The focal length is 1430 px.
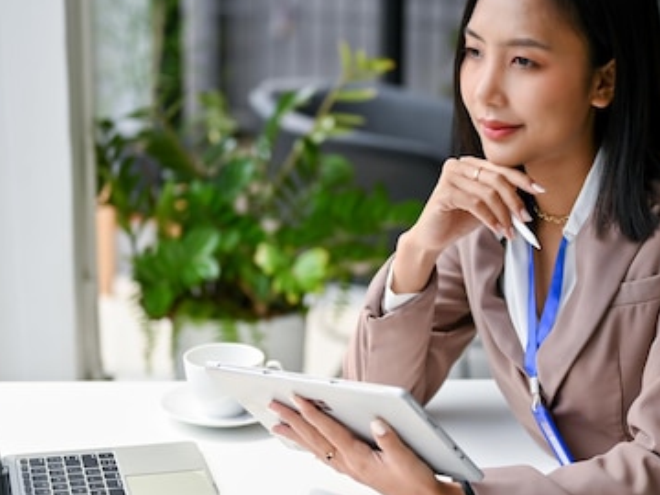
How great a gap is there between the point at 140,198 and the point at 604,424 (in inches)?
80.9

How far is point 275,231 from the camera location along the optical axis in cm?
369

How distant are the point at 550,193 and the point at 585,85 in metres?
0.19

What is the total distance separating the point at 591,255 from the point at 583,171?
14 centimetres

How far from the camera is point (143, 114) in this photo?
380 cm

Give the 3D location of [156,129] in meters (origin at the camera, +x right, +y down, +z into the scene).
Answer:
(-0.49, -0.33, 4.03)

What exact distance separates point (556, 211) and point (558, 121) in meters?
0.17

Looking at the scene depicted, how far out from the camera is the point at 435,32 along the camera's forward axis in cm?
505

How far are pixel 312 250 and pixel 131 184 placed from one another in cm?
50

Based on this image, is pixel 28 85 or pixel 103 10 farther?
pixel 103 10

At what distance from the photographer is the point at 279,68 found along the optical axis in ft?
18.0

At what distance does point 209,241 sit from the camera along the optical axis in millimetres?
3514

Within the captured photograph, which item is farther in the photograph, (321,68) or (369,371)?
(321,68)

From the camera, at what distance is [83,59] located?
3.51 metres

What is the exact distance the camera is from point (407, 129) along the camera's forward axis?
499 cm

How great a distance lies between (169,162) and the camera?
3.84 metres

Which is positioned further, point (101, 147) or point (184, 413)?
point (101, 147)

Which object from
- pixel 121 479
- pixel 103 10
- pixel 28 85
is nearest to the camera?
pixel 121 479

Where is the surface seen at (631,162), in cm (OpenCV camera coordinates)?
(40, -11, 188)

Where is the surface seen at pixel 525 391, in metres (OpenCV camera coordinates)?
(0.27, 0.20, 1.95)

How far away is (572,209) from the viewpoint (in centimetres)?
193

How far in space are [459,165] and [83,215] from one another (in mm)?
1852

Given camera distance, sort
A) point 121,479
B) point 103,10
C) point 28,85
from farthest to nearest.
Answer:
1. point 103,10
2. point 28,85
3. point 121,479
